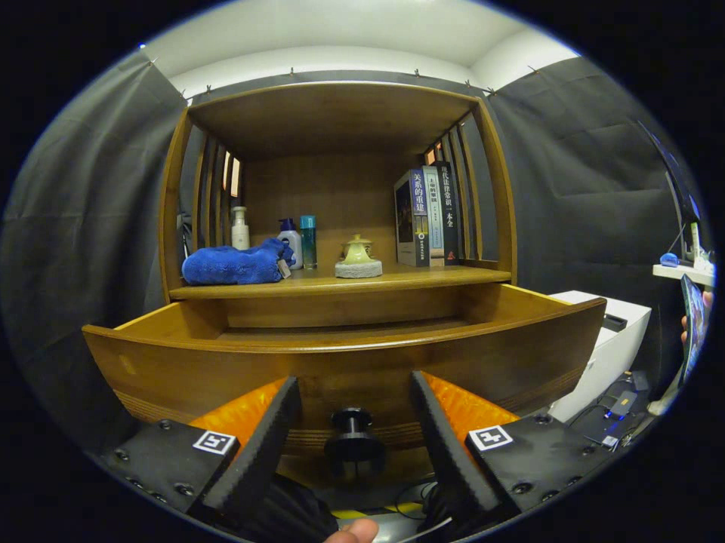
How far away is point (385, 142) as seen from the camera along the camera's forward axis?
1.975 feet

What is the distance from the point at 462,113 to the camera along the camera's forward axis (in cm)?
40.3

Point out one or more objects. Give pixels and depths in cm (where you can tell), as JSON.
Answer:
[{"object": "dark drawer knob", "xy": [353, 438]}, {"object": "small lidded ceramic pot", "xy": [358, 258], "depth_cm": 39.8}, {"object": "table", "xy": [340, 282], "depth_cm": 35.3}, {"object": "wooden drawer", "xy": [348, 362], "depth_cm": 14.9}, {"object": "blue towel", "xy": [233, 265], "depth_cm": 35.3}]

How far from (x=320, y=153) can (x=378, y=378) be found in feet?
2.356

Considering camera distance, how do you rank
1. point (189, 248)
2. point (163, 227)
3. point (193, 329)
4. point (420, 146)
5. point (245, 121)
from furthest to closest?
point (189, 248)
point (420, 146)
point (245, 121)
point (193, 329)
point (163, 227)

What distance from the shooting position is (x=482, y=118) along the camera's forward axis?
349mm

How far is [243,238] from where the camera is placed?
57.1 centimetres

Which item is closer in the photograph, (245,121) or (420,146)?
(245,121)

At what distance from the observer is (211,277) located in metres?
0.351

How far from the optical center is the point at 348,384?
0.149m

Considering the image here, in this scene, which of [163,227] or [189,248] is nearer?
[163,227]

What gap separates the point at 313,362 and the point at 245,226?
550 millimetres

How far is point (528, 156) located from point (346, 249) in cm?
128.6

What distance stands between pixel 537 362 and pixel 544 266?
3.952ft

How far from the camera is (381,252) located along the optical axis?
715 millimetres

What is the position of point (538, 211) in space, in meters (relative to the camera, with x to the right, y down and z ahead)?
(0.946, -0.380, 1.044)

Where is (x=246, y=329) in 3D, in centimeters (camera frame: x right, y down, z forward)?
(-23.3, 13.4, 44.7)

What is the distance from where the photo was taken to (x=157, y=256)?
0.844 m
